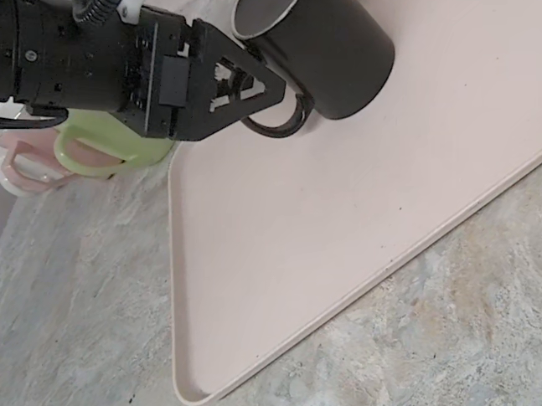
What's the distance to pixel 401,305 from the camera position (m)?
0.338 meters
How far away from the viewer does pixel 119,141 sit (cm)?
61.6 centimeters
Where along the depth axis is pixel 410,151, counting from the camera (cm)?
38.2 centimeters
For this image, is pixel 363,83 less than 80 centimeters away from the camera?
yes
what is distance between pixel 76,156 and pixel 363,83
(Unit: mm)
296 millimeters
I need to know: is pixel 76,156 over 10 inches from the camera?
yes
